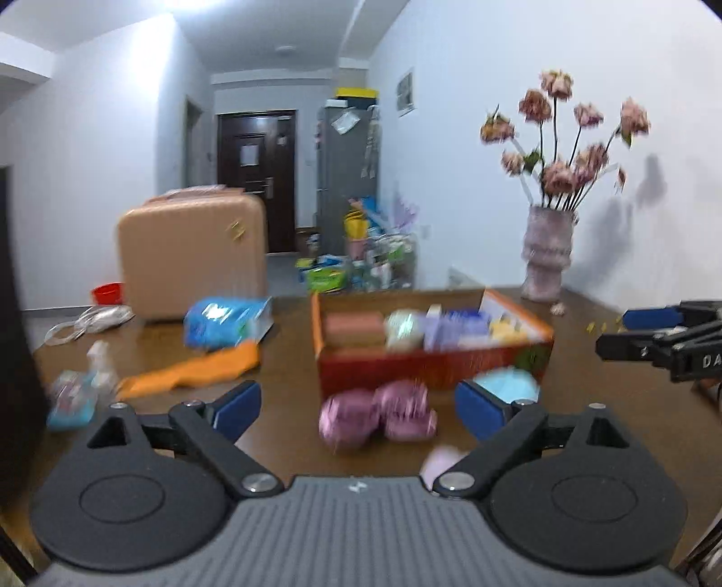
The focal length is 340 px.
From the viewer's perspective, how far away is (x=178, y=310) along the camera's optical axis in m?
0.595

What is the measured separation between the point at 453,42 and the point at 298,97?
343.0cm

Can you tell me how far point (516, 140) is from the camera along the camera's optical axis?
3.621 ft

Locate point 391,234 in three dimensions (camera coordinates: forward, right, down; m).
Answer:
(2.371, 0.227, -0.475)

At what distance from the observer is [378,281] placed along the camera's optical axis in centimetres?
238.2

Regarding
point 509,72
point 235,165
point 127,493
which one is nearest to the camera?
point 127,493

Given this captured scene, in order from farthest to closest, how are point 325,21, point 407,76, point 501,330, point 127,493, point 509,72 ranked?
point 325,21
point 407,76
point 509,72
point 501,330
point 127,493

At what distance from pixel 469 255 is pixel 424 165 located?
30.75 inches

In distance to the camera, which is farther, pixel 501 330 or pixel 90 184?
pixel 90 184

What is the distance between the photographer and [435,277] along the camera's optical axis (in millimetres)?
1992

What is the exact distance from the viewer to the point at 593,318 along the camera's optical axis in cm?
66.6

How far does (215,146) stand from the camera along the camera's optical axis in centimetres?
417.1

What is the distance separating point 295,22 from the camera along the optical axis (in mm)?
2451

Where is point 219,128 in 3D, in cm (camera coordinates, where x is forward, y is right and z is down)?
(408.1, -201.8, -246.6)

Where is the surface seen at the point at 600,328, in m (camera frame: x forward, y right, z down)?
(0.608, 0.532, 0.061)

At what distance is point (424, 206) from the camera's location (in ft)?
6.842

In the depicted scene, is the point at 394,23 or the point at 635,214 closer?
the point at 635,214

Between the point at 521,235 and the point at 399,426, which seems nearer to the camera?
the point at 399,426

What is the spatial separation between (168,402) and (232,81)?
4.801m

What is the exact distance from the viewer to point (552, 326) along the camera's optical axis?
2.041 ft

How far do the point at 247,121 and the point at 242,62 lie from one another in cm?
95.0

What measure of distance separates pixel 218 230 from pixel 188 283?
119 mm

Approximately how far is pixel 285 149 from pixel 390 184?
7.884 ft
